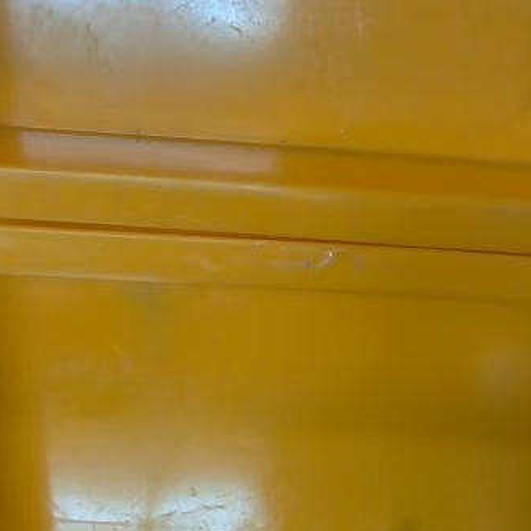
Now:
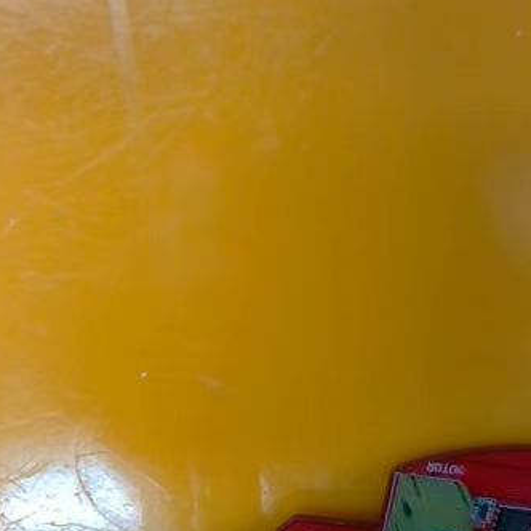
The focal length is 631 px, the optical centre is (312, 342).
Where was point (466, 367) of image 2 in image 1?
[411, 515]
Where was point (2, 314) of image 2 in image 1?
[272, 481]
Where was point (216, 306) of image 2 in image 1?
[337, 487]
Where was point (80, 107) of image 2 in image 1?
[311, 434]
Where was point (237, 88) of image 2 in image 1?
[355, 434]
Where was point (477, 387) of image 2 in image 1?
[414, 521]
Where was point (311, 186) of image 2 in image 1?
[371, 460]
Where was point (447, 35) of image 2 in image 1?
[414, 429]
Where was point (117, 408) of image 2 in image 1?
[298, 512]
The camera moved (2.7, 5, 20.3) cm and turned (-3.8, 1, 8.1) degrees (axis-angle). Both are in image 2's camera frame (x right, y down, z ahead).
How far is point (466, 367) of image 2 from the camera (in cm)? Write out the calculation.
Same point in image 1: (411, 515)
Lens distortion: small
With the camera's turn undone = (411, 515) rotated by (3.8, -1, -8.1) degrees = (418, 456)
Shift in y = 456 - 367 = 89 px
Pixels from centre = 456 - 342 = 114 px
Depth = (focal length × move down - pixels from centre × move ahead) / shift = (631 × 5 - 114 × 20.3) / 89 = (3155 - 2314.2) / 89 = 840.8 / 89 = 9.4 cm
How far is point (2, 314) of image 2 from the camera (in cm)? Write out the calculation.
Same point in image 1: (272, 481)
Lens distortion: small
With the camera's turn undone = (272, 481) rotated by (3.8, -1, -8.1) degrees = (278, 443)
Shift in x = 278 - 2 = 276 px
Pixels from centre = 278 - 312 = -34 px
Depth = (focal length × move right - pixels from centre × move ahead) / shift = (631 × 2.7 - (-34) × 20.3) / 276 = (1703.7 - (-690.2)) / 276 = 2393.9 / 276 = 8.7 cm
